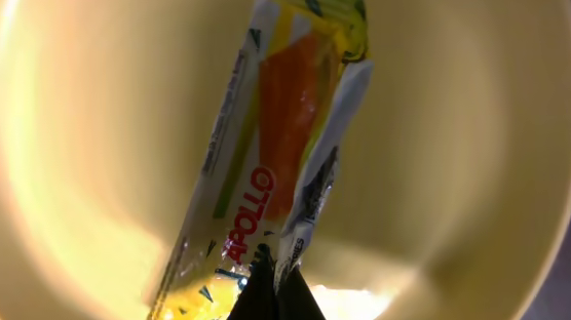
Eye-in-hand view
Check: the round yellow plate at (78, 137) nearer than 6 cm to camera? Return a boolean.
False
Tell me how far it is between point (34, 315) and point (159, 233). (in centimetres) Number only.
5.8
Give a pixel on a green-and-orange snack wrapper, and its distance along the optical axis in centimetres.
(277, 137), 9.7 cm
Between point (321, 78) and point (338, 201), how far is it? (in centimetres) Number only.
3.8
